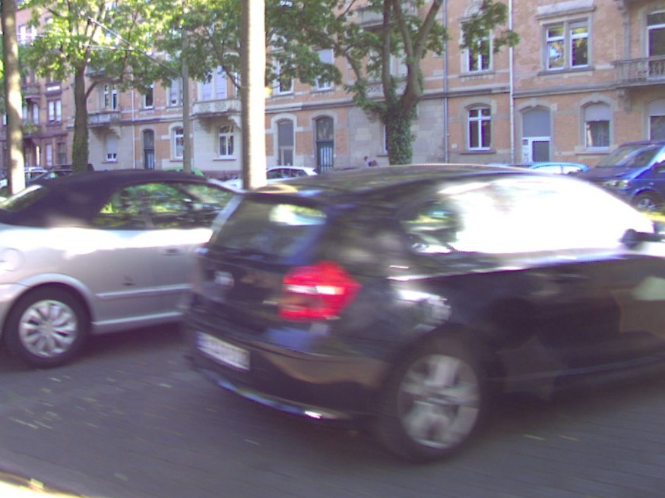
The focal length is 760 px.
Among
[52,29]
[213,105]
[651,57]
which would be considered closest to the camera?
[52,29]

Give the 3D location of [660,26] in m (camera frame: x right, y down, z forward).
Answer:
(12.87, -8.85, 33.47)

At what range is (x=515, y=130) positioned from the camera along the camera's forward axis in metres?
37.1

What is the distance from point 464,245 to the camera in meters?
4.08

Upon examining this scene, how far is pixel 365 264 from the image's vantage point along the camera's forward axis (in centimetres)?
531

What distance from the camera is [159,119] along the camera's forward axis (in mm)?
51912

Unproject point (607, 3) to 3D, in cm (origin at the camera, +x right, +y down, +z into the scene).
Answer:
(1123, -1007, 3418)

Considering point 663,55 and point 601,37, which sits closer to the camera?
point 601,37

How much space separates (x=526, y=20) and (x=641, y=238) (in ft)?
110

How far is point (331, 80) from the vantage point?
94.9 ft

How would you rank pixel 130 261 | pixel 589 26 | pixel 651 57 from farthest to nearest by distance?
pixel 589 26, pixel 651 57, pixel 130 261

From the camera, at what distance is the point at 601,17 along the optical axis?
3440cm

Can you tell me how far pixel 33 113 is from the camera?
62.1 m

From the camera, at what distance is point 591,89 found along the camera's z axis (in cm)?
3491

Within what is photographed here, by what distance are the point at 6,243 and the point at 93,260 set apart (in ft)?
2.13

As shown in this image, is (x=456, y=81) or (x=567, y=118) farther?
(x=456, y=81)

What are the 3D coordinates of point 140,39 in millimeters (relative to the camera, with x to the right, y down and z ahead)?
(-8341, -8947, 31986)

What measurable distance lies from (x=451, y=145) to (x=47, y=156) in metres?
37.3

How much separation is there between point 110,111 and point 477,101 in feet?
96.1

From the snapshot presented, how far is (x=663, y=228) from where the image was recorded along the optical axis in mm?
4976

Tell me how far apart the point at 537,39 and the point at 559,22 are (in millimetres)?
1132

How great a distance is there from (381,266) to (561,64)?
33.4 meters

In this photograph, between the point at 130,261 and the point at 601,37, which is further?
the point at 601,37
